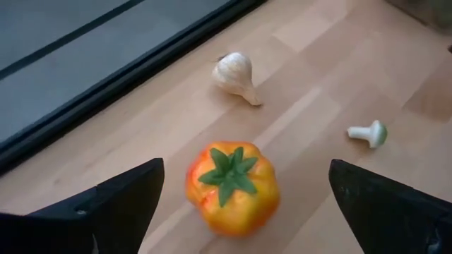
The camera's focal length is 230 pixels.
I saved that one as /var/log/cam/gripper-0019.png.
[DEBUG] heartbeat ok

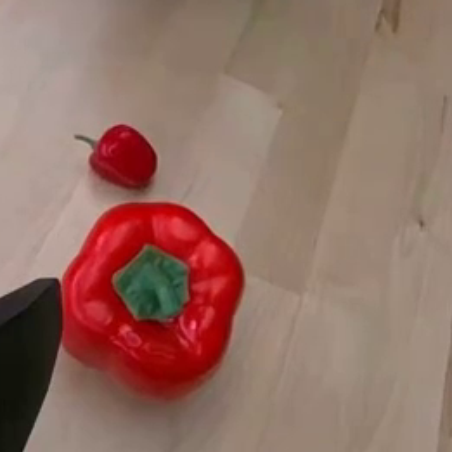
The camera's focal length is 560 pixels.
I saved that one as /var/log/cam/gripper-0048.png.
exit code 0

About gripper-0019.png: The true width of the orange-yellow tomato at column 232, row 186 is 6.7 cm.
